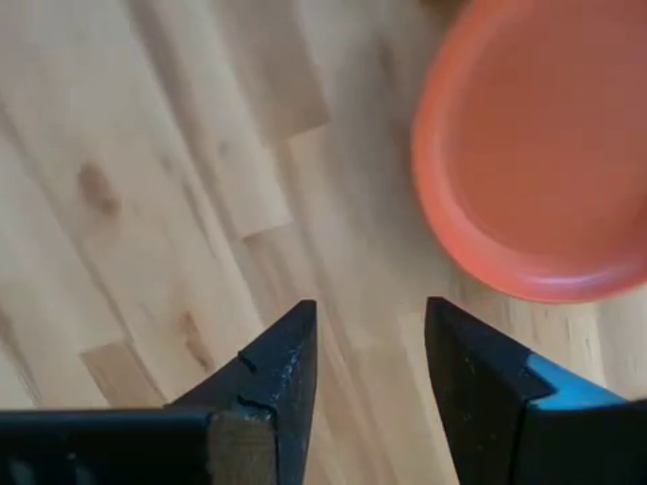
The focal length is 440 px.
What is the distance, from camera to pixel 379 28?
0.801ft

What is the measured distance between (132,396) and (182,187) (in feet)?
0.540

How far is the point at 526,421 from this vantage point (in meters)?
0.060

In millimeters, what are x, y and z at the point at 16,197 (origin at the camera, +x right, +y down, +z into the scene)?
(-192, -28, 274)

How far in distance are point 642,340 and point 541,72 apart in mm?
210

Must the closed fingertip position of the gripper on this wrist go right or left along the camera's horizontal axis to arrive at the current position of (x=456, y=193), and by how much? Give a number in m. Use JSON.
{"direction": "right", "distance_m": 0.067}

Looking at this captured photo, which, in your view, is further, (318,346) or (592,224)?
(318,346)

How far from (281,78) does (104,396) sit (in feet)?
0.849

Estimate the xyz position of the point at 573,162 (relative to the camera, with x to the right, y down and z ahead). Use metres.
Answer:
(0.150, -0.048, 0.258)

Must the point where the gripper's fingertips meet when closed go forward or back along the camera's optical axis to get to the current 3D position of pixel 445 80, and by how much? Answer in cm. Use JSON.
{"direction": "forward", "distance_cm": 12.2}

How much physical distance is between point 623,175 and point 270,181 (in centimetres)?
21.6

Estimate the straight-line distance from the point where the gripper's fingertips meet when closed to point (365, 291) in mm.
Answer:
188

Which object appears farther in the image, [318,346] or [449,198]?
[318,346]

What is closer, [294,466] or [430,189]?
[294,466]

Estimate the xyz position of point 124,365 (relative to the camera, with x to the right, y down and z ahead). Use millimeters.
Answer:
(-142, 88, 314)

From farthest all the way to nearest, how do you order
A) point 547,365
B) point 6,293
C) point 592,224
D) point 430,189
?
point 6,293, point 592,224, point 430,189, point 547,365

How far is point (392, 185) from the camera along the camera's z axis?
27.2 cm

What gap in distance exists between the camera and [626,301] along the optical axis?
298mm

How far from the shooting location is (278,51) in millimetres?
248

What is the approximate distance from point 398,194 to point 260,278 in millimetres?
105

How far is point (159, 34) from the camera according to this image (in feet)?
0.803

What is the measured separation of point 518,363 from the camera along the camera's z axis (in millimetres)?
71

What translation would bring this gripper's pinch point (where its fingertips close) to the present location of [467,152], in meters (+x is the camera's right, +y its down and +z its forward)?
(0.072, -0.071, 0.145)

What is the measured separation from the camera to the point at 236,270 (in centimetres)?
29.1

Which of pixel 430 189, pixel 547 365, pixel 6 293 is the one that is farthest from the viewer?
pixel 6 293

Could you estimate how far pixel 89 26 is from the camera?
24.3 centimetres

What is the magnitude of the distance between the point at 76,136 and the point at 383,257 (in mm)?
203
